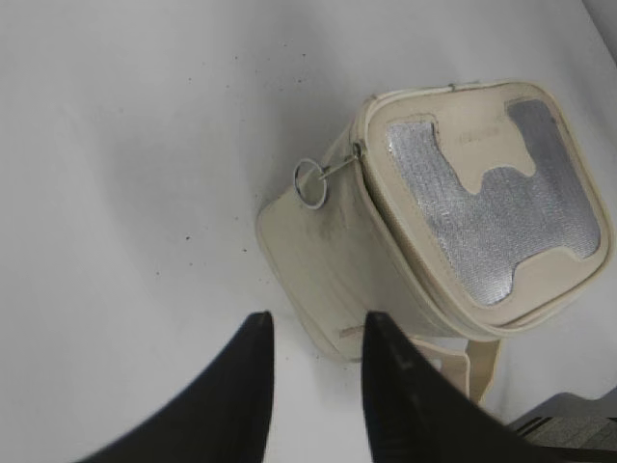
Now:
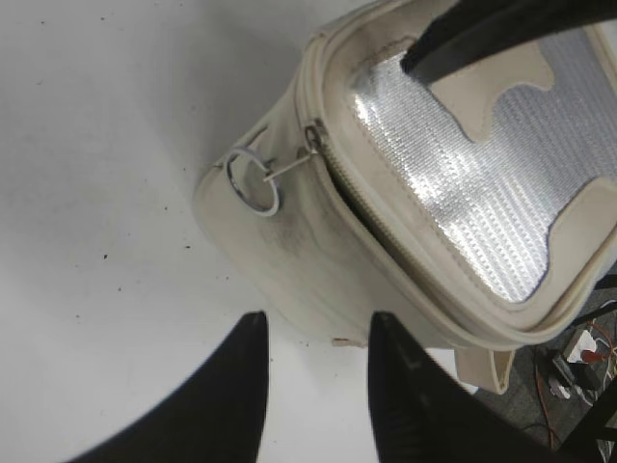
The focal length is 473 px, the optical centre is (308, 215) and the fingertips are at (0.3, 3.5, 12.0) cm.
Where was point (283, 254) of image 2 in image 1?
[319, 242]
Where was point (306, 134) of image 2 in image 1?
[353, 147]
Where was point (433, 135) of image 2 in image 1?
[437, 177]
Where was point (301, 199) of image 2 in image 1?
[341, 193]
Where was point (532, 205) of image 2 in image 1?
[505, 246]
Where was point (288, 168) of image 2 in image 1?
[337, 168]
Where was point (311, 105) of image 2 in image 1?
[360, 131]
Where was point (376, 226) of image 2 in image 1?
[387, 214]
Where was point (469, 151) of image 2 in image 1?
[462, 197]
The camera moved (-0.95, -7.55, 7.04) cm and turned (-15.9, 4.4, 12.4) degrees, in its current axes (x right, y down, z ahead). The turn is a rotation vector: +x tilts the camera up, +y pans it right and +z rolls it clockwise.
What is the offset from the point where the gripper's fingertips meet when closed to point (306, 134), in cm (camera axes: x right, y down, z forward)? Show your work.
Same point in image 1: (353, 147)
Lens distortion: small
Corrected for the turn = (353, 147) rotated by (15.9, -4.4, -12.4) degrees = (287, 0)
Shift in y = 0 - 134 = -134 px
Pixels from centre = 0 - 215 = -215 px
Depth = (focal length × move down - pixels from centre × move ahead) / shift = (473 × (-7.55) - (-215) × 7.04) / (-134) = (-3571.15 - (-1513.6)) / (-134) = -2057.55 / (-134) = 15.4 cm
Right of the camera = (x - centre x) × depth / focal length = (306 - 308) × 15.4 / 473 = -0.1 cm
Down from the camera = (y - centre y) × depth / focal length = (134 - 215) × 15.4 / 473 = -2.6 cm
From the fingertips = (right, down, depth) - fingertips = (-0.1, -2.6, 15.4) - (0.3, 3.5, 12.0) = (-0.4, -6.1, 3.4) cm
Would the fingertips close on that exact spot? no
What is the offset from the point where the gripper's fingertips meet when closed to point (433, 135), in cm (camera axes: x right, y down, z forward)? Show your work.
Same point in image 1: (437, 177)
Lens distortion: small
Corrected for the turn = (437, 177) rotated by (15.9, -4.4, -12.4) degrees = (380, 16)
Shift in y = 16 - 135 = -119 px
Pixels from centre = 16 - 215 = -199 px
Depth = (focal length × move down - pixels from centre × move ahead) / shift = (473 × (-7.55) - (-199) × 7.04) / (-119) = (-3571.15 - (-1400.96)) / (-119) = -2170.19 / (-119) = 18.2 cm
Right of the camera = (x - centre x) × depth / focal length = (433 - 308) × 18.2 / 473 = 4.8 cm
Down from the camera = (y - centre y) × depth / focal length = (135 - 215) × 18.2 / 473 = -3.1 cm
From the fingertips = (right, down, depth) - fingertips = (4.8, -3.1, 18.2) - (0.3, 3.5, 12.0) = (4.5, -6.6, 6.2) cm
Would the fingertips close on that exact spot? no
